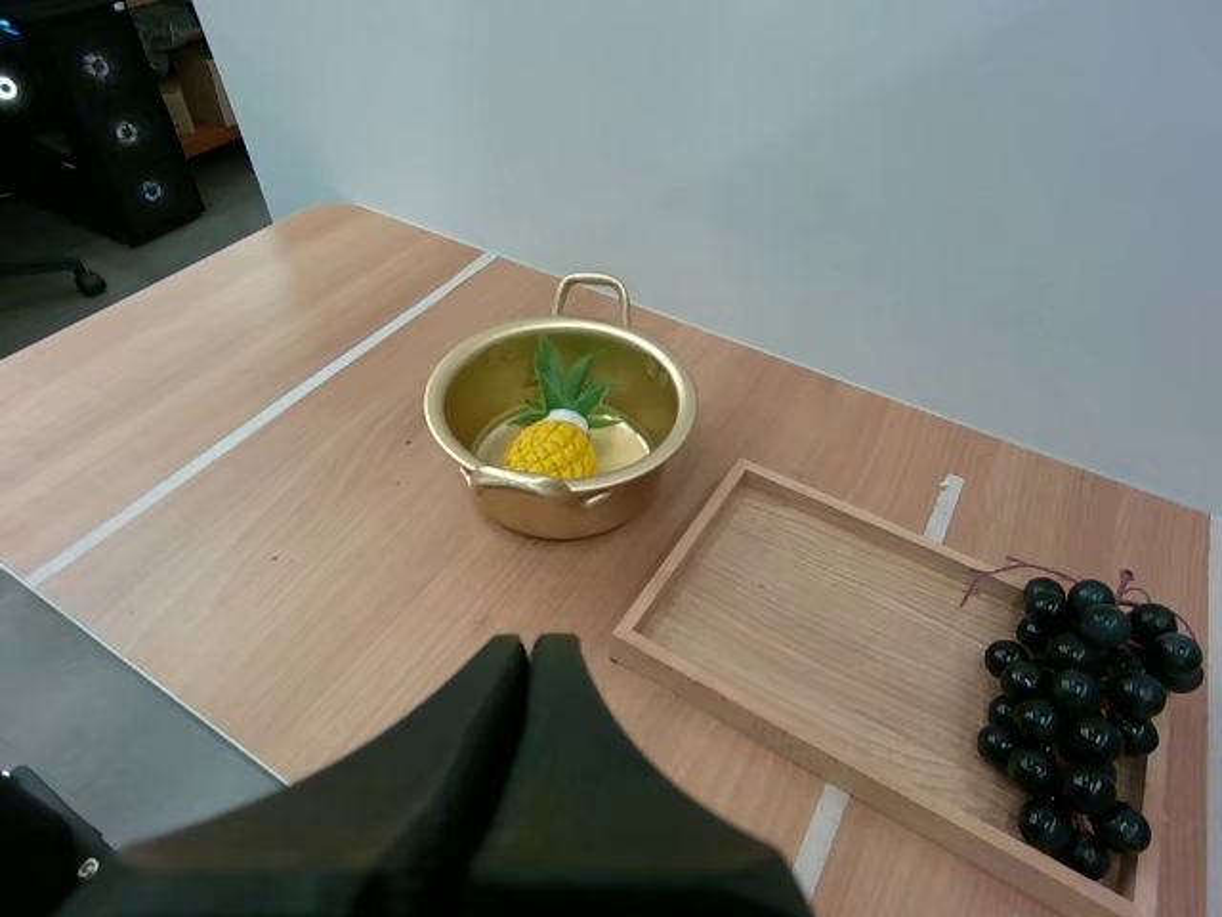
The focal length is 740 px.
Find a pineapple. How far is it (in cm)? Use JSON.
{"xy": [554, 447], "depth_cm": 44.4}
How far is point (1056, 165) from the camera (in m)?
0.421
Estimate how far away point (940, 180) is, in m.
0.459
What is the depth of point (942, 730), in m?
0.375
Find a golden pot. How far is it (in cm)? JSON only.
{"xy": [482, 383], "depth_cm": 50.3}
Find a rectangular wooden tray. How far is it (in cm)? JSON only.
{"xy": [804, 619], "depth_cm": 42.0}
